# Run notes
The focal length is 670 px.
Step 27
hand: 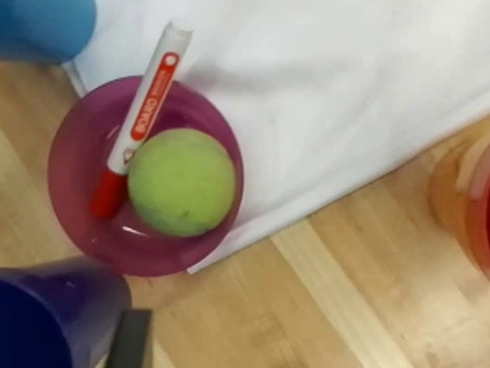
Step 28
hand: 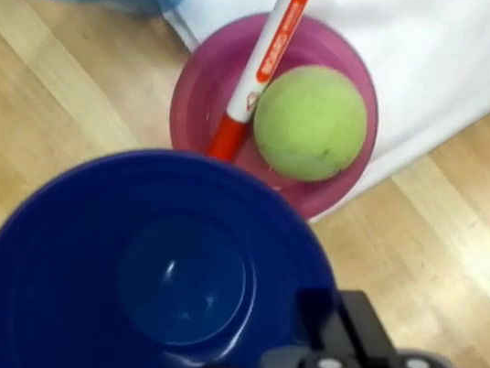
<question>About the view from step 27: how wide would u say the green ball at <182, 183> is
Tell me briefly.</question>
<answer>The green ball at <182, 183>: about 0.063 m.</answer>
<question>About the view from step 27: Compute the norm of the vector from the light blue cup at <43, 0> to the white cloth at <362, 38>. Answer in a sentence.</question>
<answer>They're about 0.190 m apart.</answer>
